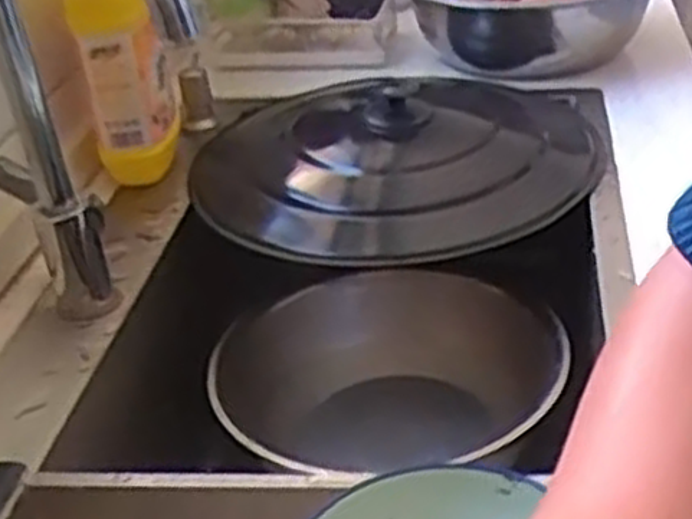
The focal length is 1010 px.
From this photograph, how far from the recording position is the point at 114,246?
2.813ft

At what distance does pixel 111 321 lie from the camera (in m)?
0.768

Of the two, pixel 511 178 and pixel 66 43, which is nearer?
pixel 511 178

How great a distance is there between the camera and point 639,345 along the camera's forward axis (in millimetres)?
332

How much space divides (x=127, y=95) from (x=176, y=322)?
8.48 inches

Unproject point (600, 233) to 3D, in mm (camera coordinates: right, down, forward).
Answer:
(206, -21, 807)

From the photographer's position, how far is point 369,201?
39.07 inches

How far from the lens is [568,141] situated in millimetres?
1070

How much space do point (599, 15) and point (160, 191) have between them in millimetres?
489

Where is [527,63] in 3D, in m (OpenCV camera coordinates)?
(0.198, -0.214, 1.099)

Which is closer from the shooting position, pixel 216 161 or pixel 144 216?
pixel 144 216

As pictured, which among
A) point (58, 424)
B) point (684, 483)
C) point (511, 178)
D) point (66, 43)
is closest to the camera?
point (684, 483)

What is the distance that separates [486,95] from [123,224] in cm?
42.1

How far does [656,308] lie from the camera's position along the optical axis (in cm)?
34.4

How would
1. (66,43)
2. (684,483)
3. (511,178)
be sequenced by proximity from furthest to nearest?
(66,43)
(511,178)
(684,483)

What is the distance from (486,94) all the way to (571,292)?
0.786ft

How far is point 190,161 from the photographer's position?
1.010m

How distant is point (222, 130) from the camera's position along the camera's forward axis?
106.8cm

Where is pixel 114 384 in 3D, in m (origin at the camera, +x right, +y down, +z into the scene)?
(-0.179, 0.097, 0.797)

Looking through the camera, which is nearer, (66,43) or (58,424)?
(58,424)

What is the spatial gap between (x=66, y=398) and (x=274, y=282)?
277 millimetres

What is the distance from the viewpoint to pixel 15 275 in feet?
2.706

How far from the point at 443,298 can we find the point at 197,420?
10.02 inches
